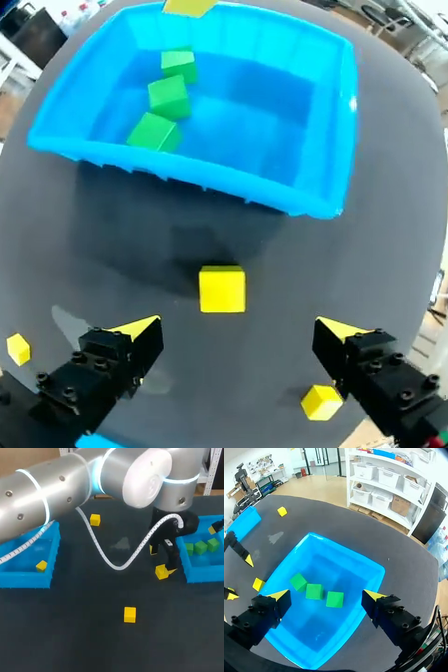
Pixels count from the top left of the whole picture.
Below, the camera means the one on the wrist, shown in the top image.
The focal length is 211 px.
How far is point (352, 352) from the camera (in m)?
0.065
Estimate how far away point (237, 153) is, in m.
0.163
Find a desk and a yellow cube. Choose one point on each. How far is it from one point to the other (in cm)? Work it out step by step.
Desk: at (362, 251), depth ≈ 18.2 cm
Yellow cube: at (222, 287), depth ≈ 14.1 cm
Offset across the image ≈ 13.6 cm
Depth offset = 18.2 − 14.1 = 4.1 cm
Total distance = √(offset across the image² + depth offset²) = √(13.6² + 4.1²) = 14.2 cm
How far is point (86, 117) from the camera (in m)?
0.132
